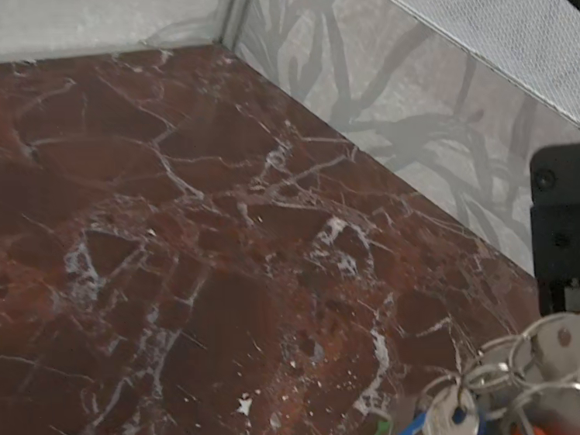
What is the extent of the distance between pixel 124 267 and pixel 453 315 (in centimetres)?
30.7

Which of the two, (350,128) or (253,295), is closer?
(253,295)

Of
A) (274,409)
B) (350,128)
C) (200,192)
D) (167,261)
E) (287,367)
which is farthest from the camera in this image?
(350,128)

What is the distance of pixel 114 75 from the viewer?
0.641 metres

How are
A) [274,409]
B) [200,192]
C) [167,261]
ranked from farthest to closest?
[200,192] > [167,261] > [274,409]

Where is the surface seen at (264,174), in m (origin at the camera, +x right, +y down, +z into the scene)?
(-0.021, -0.044, 0.597)

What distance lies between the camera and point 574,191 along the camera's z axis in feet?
0.534

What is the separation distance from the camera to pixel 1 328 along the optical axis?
1.235 ft

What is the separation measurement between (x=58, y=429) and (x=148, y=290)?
11.4 centimetres

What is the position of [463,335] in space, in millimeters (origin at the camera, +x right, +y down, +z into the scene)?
(176, 112, 505)

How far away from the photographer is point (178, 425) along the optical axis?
0.358 meters

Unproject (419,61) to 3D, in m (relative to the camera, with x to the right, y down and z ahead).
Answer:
(0.184, -0.205, 0.709)

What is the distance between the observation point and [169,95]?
2.128 feet

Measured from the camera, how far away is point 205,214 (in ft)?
1.689

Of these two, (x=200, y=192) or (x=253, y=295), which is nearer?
(x=253, y=295)

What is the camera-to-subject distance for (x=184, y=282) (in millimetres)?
448

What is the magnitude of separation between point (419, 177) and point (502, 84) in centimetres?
17.8

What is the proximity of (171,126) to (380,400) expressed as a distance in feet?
1.162

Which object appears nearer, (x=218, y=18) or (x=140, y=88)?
(x=140, y=88)

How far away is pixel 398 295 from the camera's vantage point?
51.7 cm

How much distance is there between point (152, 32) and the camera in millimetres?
767

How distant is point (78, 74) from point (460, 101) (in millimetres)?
453

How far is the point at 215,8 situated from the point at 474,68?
1.322 feet
